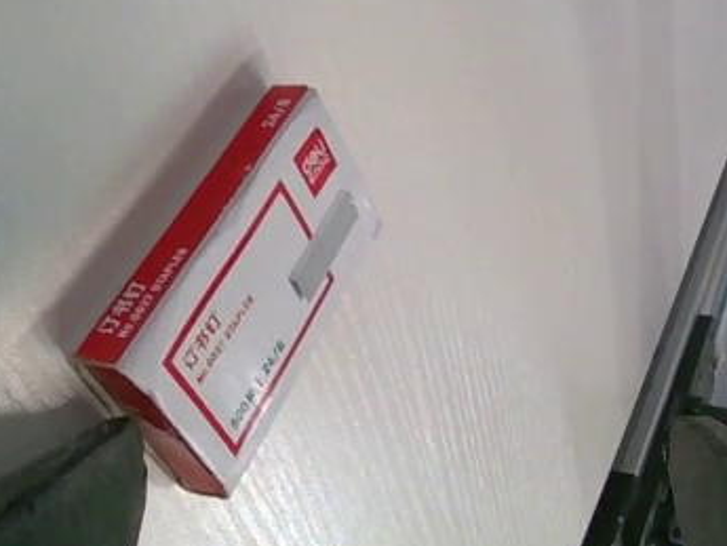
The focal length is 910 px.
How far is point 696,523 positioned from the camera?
13.1 cm

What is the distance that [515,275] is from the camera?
0.31 meters

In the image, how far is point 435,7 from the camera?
0.24 metres

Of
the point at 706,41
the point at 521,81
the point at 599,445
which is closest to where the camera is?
the point at 521,81

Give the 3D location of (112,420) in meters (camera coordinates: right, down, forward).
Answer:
(-0.039, 0.023, 0.143)

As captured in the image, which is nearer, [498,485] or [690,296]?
[498,485]

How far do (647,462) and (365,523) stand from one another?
11.81 inches

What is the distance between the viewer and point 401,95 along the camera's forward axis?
0.23 m

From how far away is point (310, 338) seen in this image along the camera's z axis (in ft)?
0.58

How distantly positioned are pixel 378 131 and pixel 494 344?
3.99 inches

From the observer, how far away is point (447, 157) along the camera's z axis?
9.97 inches

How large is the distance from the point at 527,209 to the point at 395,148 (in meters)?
0.10

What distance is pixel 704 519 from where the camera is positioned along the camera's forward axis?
0.13 metres

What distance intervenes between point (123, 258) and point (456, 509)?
6.48 inches

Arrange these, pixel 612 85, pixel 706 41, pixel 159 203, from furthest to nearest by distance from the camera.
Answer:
pixel 706 41 → pixel 612 85 → pixel 159 203

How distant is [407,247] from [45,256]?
4.55 inches

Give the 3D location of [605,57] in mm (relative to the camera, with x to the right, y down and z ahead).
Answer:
(101, -88, 377)

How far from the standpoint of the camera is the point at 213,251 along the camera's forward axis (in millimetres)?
153

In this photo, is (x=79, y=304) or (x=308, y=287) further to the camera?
(x=308, y=287)

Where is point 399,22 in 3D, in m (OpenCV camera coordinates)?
(0.009, -0.060, 0.224)

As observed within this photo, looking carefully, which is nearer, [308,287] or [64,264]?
[64,264]

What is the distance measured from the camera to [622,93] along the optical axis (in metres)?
0.40
